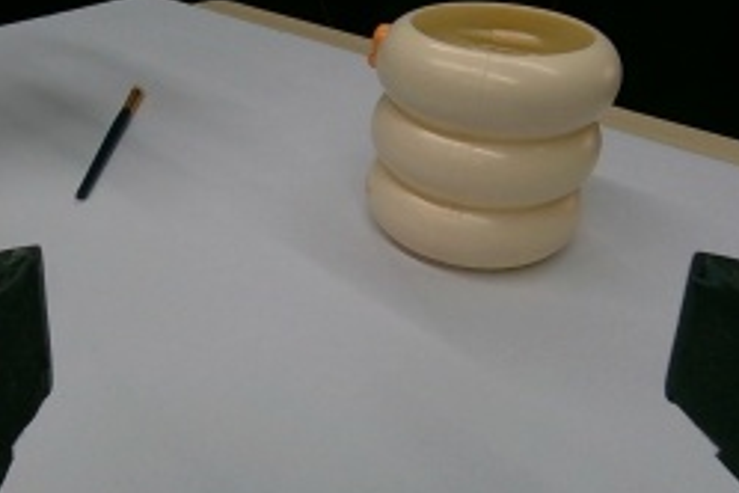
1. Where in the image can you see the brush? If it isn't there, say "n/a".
(108,144)
